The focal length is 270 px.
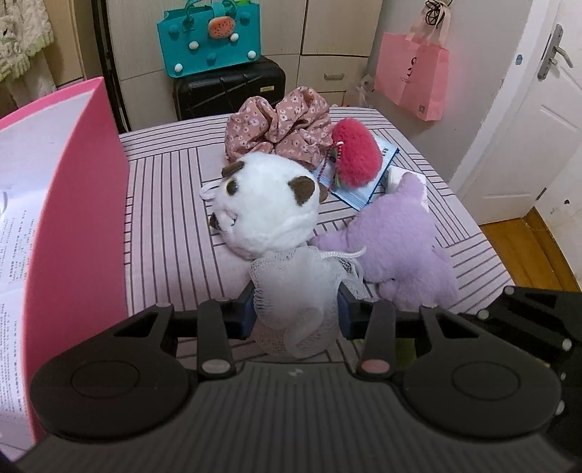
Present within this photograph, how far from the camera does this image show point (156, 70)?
730 mm

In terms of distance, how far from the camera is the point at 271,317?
0.124 metres

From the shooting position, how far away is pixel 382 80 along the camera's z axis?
0.878m

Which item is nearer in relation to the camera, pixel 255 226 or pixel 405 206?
pixel 255 226

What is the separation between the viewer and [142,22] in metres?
0.572

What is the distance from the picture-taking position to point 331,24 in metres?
0.835

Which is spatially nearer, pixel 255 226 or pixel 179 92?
pixel 255 226

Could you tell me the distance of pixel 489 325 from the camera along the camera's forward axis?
117 mm

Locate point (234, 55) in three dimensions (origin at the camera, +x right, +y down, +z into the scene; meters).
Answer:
(-0.174, -0.499, 0.675)

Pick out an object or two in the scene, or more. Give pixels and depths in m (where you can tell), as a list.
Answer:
- white mesh puff (298, 294)
- white plush (265, 207): 0.155 m
- striped table (167, 204): 0.225 m

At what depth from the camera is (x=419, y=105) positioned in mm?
749

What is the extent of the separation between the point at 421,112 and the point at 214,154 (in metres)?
0.749

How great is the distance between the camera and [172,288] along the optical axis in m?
0.179

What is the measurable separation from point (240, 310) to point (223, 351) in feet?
0.138

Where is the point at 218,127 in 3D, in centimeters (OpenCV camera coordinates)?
(-9.0, -11.7, 30.4)

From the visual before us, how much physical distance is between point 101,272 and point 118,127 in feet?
2.407

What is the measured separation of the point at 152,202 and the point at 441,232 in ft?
0.913

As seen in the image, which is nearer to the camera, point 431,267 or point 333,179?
point 431,267
